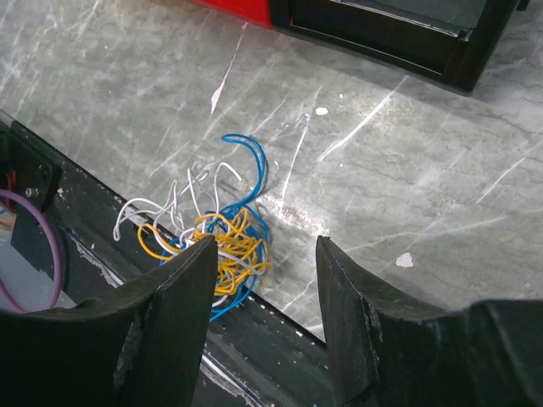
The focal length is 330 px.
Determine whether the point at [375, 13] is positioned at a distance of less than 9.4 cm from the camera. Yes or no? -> No
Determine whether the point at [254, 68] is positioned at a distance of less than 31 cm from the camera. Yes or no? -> Yes
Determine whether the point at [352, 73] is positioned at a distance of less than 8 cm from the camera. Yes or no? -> No
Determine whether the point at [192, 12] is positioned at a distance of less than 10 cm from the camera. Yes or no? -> No
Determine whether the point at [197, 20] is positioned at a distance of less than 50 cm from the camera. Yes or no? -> Yes
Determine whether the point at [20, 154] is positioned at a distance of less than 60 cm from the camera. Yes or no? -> Yes
